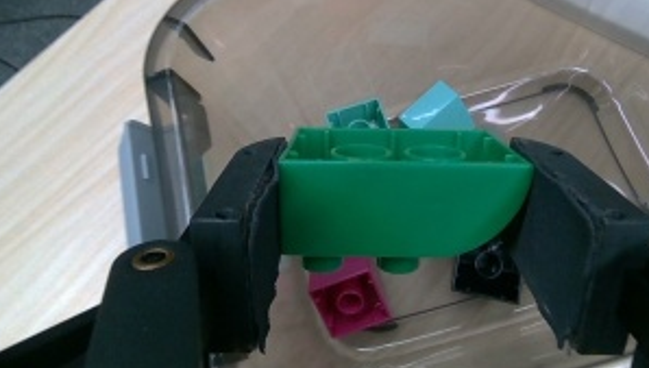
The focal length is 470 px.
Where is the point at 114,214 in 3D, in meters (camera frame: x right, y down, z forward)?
(-0.126, 0.018, 0.295)

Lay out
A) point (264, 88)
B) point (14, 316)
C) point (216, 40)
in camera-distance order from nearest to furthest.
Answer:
point (216, 40), point (264, 88), point (14, 316)

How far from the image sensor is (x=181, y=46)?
6.75 inches

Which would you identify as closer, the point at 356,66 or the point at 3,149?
the point at 356,66

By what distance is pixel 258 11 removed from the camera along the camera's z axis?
18.1 cm

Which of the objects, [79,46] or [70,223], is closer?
[70,223]

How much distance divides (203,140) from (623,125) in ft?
0.761

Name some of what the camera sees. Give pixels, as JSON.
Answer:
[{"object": "green brick", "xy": [401, 188]}]

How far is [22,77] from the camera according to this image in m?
0.337

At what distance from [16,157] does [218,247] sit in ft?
1.007

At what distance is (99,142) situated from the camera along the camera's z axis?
0.311m

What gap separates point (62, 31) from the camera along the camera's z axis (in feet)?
3.761

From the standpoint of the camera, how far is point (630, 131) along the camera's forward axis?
0.842 ft

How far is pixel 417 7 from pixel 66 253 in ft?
0.869

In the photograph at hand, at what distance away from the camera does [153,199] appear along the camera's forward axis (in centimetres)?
17.6

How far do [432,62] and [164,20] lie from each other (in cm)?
17.3

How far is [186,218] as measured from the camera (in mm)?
153

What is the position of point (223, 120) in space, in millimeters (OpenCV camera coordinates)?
(-42, -27, 200)
